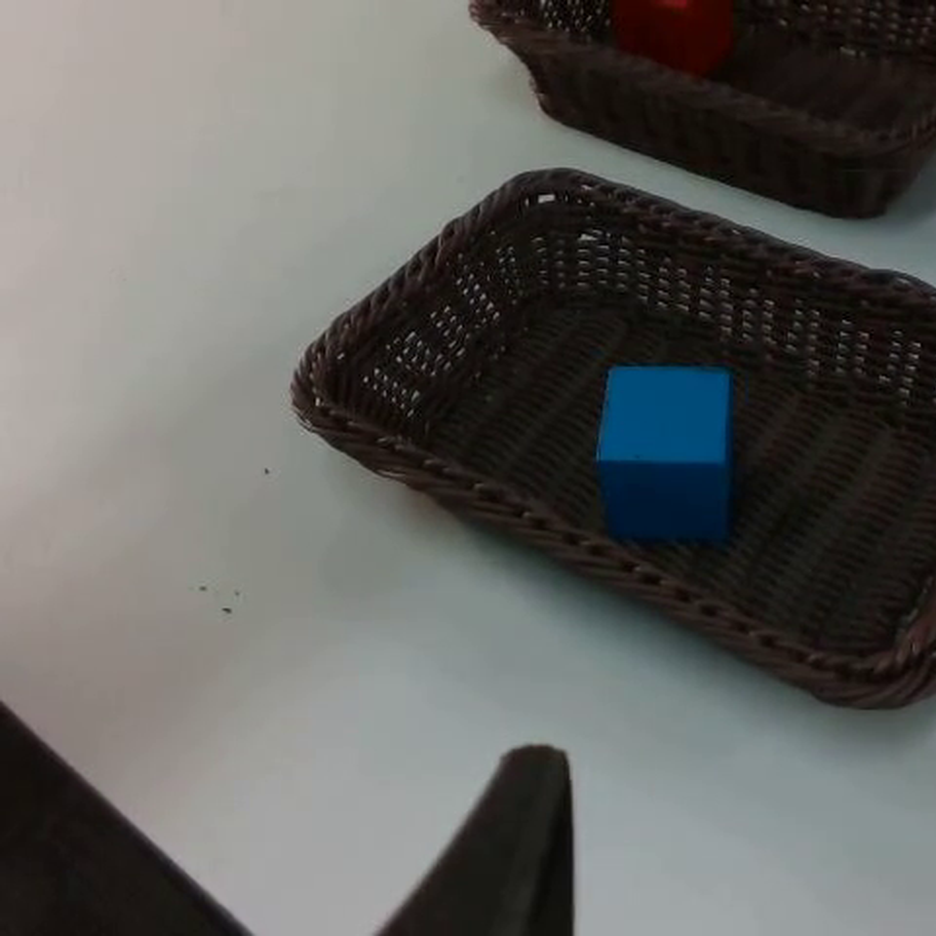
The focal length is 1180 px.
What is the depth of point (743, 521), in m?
0.489
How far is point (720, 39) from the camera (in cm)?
69.6
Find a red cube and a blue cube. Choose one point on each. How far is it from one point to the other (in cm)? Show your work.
Red cube: at (683, 34), depth ≈ 66.6 cm
Blue cube: at (665, 437), depth ≈ 45.2 cm
Offset in the image plane ≈ 23.7 cm
Depth offset = 66.6 − 45.2 = 21.4 cm
Total distance = √(offset in the image plane² + depth offset²) = √(23.7² + 21.4²) = 31.9 cm
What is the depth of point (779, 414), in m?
0.527
